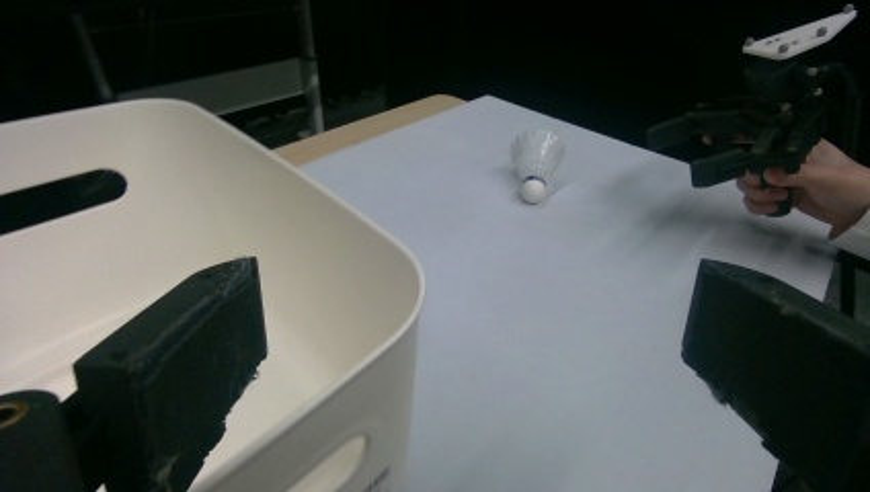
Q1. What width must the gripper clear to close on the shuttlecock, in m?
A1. Around 0.051 m.

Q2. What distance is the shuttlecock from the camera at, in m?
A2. Around 0.495 m.

